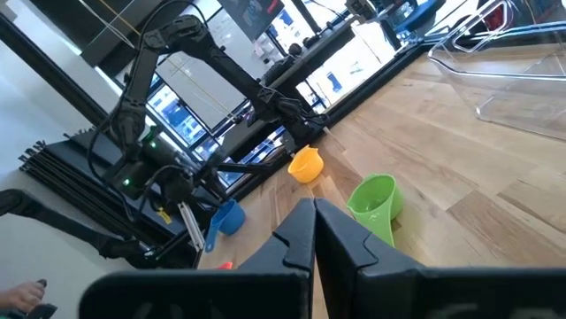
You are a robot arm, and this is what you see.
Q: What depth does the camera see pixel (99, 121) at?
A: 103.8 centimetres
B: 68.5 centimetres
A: B: 68.5 centimetres
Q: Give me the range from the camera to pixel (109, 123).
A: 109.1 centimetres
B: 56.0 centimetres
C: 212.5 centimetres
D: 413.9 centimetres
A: B: 56.0 centimetres
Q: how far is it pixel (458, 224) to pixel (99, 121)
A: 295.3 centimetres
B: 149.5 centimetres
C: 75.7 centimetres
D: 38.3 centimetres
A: C: 75.7 centimetres
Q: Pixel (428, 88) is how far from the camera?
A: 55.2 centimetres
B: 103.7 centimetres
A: A: 55.2 centimetres
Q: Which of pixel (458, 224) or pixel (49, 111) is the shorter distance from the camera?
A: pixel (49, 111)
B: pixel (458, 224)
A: B: pixel (458, 224)
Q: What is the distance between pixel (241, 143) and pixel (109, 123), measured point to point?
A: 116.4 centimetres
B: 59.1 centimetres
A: B: 59.1 centimetres
